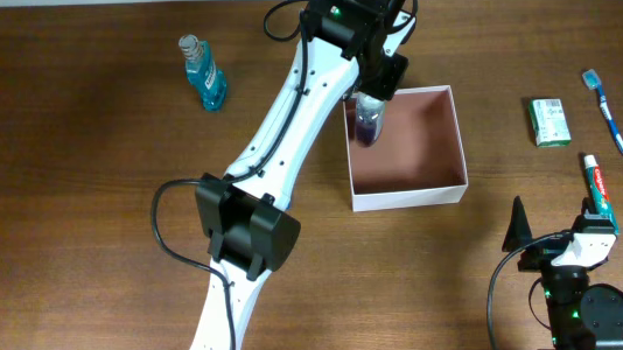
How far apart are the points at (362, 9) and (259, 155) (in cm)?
18.5
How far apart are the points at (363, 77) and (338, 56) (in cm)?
15.2
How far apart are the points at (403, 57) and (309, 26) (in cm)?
20.5
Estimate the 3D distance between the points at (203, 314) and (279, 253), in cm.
14.4
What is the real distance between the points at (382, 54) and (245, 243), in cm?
29.0
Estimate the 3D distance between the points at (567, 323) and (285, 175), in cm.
39.0
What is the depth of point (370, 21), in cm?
55.0
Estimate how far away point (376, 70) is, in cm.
68.8
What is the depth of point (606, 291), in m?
0.611
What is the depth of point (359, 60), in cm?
57.2
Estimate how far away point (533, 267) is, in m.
0.737
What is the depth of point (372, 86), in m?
0.730
